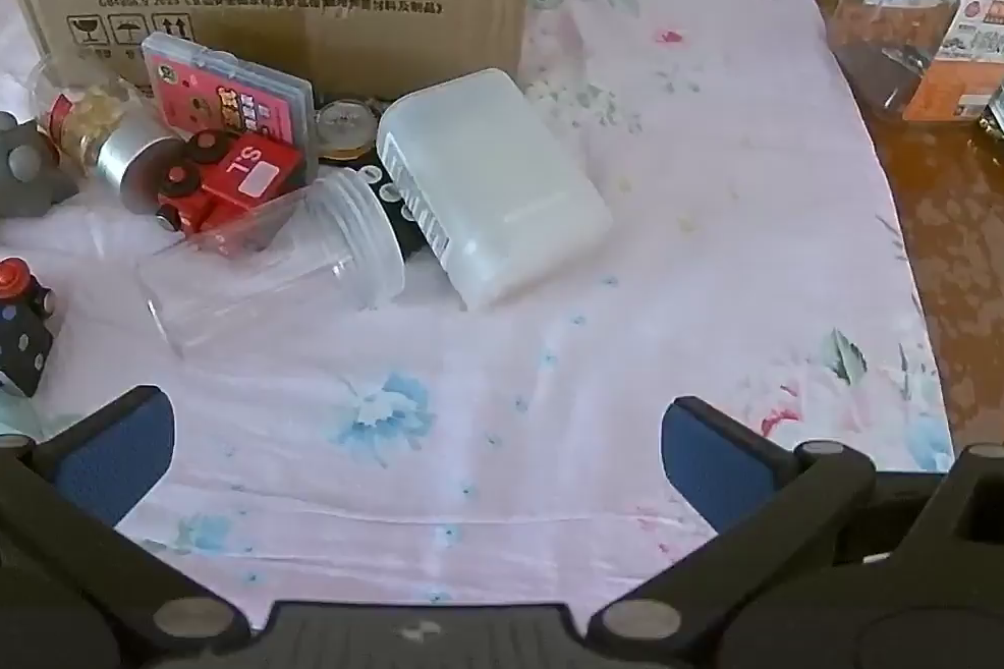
(1) I'd like to know the width of the white plastic box at pixel (499, 198). Tell me briefly.
Solution: 0.064 m, roughly.
(2) I'd like to know the distance between the grey toy dog at pixel (7, 174) and the white plastic box at pixel (499, 198). Tell me briefly.
Solution: Looks like 0.215 m.
(3) depth from camera for the white plastic box at pixel (499, 198)
Tell me briefly.
Solution: Depth: 0.285 m.
(4) the depth at the grey toy dog? Answer in a sentence.
Solution: It's 0.301 m away.
